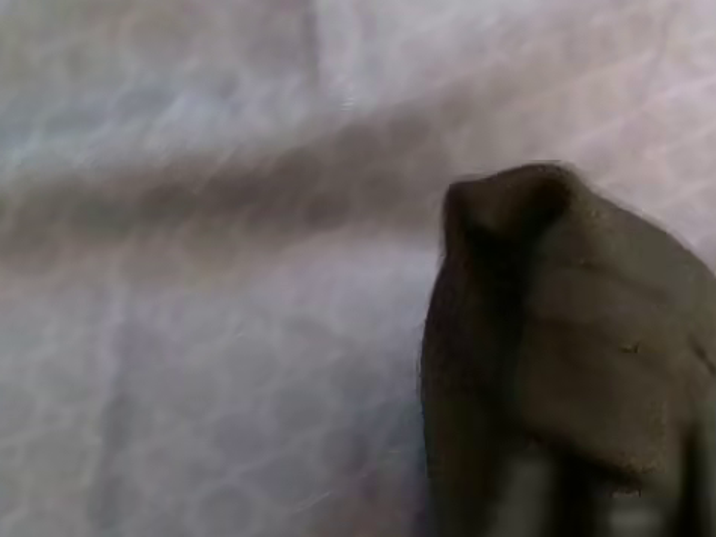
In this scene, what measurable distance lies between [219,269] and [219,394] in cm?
1.7

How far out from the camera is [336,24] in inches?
5.73

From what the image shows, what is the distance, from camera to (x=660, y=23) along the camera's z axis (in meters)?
0.162

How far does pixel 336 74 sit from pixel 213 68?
0.054ft

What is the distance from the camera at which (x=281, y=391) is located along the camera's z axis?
13.1 cm

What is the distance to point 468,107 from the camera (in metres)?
0.149

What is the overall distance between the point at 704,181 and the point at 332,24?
64 mm

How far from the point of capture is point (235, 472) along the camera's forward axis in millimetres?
128

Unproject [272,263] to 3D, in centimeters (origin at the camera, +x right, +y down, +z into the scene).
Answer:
(-1.1, 0.0, 13.7)

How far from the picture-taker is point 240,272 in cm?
13.5

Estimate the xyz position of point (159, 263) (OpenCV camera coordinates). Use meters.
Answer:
(-0.024, 0.000, 0.132)

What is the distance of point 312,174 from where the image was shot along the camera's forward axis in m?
0.141

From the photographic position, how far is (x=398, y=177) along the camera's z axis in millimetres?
145

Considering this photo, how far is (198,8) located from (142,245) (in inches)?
1.29

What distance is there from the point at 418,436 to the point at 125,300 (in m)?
0.041

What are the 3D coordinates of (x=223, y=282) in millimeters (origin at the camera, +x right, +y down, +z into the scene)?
(-17, 2, 134)

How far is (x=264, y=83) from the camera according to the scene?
0.460 ft

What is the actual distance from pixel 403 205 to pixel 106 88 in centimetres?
4.1
